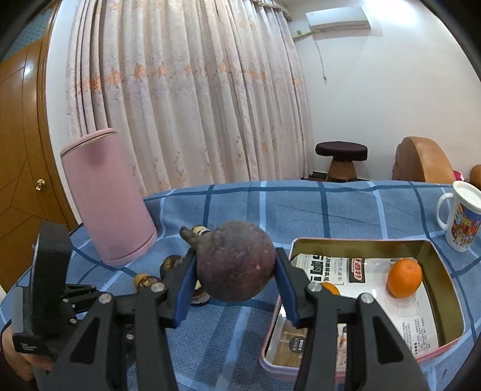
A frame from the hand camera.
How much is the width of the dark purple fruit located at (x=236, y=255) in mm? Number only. 44
